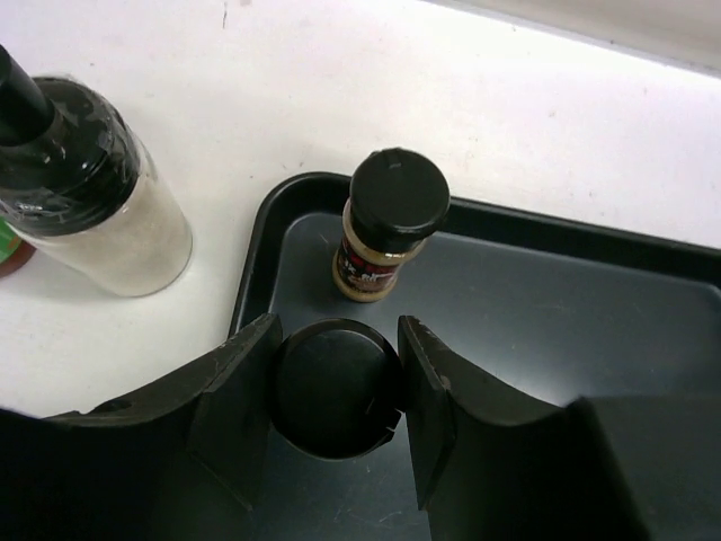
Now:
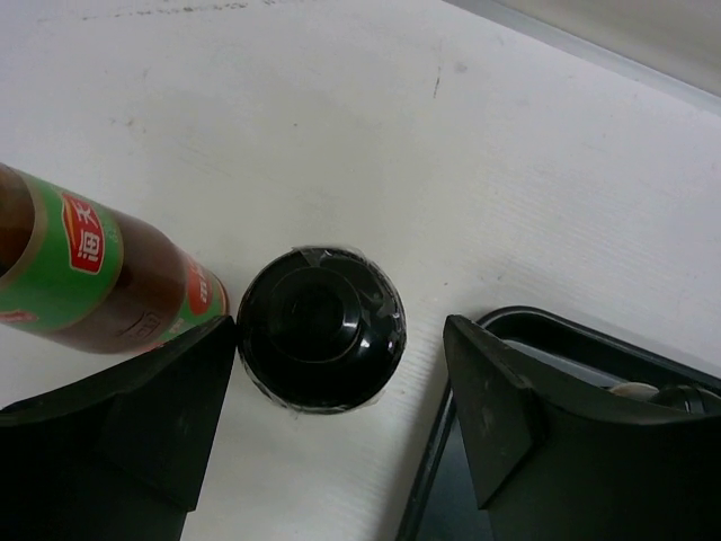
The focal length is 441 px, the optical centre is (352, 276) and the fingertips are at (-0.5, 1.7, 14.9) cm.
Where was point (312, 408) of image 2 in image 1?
[18, 191]
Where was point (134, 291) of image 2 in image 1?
out of view
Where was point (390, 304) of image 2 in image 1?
[102, 112]
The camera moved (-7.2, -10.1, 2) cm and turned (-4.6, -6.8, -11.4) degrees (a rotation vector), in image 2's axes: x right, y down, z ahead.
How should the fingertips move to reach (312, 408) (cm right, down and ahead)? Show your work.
Match in image 1: (18, 191)
Lens distortion: small
Corrected for the turn = (18, 191) rotated by (4.6, 6.8, 11.4) degrees = (112, 105)
Parallax in y = 105 - 408 = -303 px
Pixels from centre = 105 - 276 = -171 px
Depth = (focal length * move down - pixels from centre * move ahead) / parallax = (441 * (-10.1) - (-171) * 2) / (-303) = (-4454.1 - (-342)) / (-303) = -4112.1 / (-303) = 13.6 cm
Right of the camera = (x - centre x) * depth / focal length = (312 - 352) * 13.6 / 441 = -1.2 cm
Down from the camera = (y - centre y) * depth / focal length = (408 - 276) * 13.6 / 441 = 4.1 cm
From the fingertips = (right, down, depth) - fingertips = (-1.2, 4.1, 13.6) - (-0.5, 1.7, 14.9) = (-0.7, 2.4, -1.3) cm
Between the fingers? maybe
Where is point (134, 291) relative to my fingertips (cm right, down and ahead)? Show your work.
Match in image 1: out of view, so can't triangulate
Depth by eye: about 14.0 cm
Right of the camera = (x - centre x) * depth / focal length = (134 - 352) * 14.0 / 441 = -6.9 cm
Down from the camera = (y - centre y) * depth / focal length = (291 - 276) * 14.0 / 441 = 0.5 cm
From the fingertips = (right, down, depth) - fingertips = (-6.9, 0.5, 14.0) - (-0.5, 1.7, 14.9) = (-6.4, -1.2, -0.9) cm
Between the fingers? no
